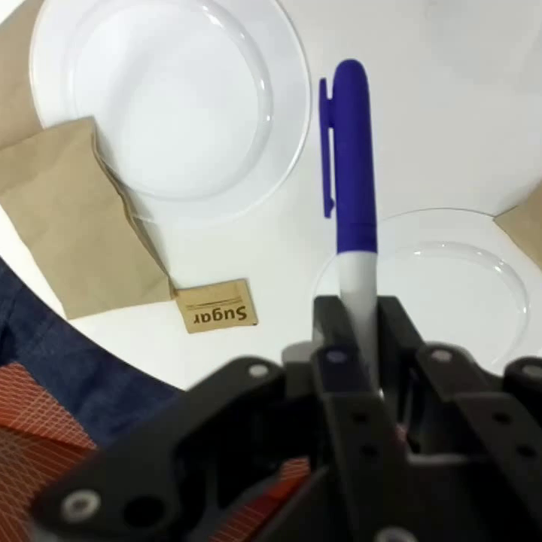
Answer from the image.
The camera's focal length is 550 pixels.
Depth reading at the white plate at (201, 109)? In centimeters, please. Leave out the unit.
36.3

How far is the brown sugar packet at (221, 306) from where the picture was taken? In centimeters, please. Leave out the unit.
45.4

